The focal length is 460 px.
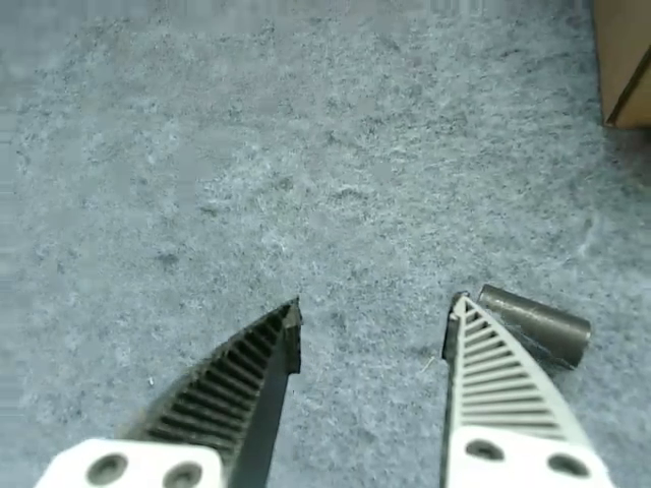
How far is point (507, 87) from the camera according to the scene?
19.3 cm

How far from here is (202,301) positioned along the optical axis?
0.635ft

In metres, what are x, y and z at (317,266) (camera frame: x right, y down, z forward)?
(-0.003, 0.009, 0.186)

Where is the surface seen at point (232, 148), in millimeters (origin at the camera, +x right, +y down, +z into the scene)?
(-43, -45, 216)

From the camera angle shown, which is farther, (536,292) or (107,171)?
(107,171)

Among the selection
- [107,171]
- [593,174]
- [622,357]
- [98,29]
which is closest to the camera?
[622,357]

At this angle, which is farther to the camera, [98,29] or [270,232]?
[98,29]

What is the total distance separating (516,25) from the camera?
20.2 centimetres

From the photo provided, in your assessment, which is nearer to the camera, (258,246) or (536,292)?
(536,292)

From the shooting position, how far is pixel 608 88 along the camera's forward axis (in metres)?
0.174

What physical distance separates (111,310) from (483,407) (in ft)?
0.556

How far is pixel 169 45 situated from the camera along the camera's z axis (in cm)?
24.7

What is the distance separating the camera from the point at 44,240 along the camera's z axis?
0.224m

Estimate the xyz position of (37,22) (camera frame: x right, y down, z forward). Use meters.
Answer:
(-0.176, -0.136, 0.280)

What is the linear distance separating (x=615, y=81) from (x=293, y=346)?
0.491 feet

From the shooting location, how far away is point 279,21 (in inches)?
9.22

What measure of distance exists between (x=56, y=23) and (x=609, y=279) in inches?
12.54

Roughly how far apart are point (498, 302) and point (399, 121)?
0.298 feet

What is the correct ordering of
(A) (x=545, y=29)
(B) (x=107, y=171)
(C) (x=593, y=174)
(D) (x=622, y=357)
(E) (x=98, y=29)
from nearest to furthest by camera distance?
(D) (x=622, y=357) < (C) (x=593, y=174) < (A) (x=545, y=29) < (B) (x=107, y=171) < (E) (x=98, y=29)

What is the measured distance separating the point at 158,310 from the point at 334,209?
0.087 m

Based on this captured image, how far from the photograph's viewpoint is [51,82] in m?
0.259

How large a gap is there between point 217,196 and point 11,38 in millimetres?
192

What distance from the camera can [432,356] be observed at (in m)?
0.165
